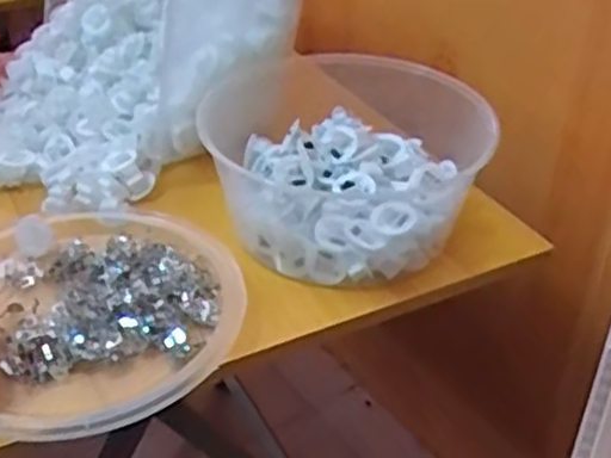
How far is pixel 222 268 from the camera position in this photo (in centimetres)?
61.0

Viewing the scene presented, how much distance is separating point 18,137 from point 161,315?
321 millimetres

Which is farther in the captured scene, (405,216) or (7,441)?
(405,216)

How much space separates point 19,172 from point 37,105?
5.05 inches

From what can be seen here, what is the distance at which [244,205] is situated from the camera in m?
0.645

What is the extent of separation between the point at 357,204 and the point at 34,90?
418 millimetres

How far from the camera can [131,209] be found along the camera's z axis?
2.288 ft

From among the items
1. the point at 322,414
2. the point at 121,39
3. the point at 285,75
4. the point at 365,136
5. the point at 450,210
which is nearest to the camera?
the point at 450,210

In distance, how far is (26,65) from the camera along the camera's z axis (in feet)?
2.970

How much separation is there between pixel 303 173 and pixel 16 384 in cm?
27.4

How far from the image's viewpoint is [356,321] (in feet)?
1.990

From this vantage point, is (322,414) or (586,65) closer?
(586,65)

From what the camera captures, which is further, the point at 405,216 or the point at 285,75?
the point at 285,75

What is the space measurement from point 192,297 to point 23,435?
15.8 centimetres

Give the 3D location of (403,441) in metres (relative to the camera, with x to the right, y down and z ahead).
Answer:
(0.145, 0.314, 1.194)

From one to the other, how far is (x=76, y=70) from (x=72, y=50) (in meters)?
0.032

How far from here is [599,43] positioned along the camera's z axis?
68.0cm

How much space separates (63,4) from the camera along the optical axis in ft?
3.081

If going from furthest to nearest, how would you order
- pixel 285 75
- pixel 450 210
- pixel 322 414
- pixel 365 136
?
pixel 322 414
pixel 285 75
pixel 365 136
pixel 450 210

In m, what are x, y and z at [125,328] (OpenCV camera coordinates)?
(-0.126, 0.070, 0.560)

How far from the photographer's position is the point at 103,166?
0.735 meters

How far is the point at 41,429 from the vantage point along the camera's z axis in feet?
1.583

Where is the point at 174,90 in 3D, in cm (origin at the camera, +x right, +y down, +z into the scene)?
(-12.2, -12.9, 74.5)
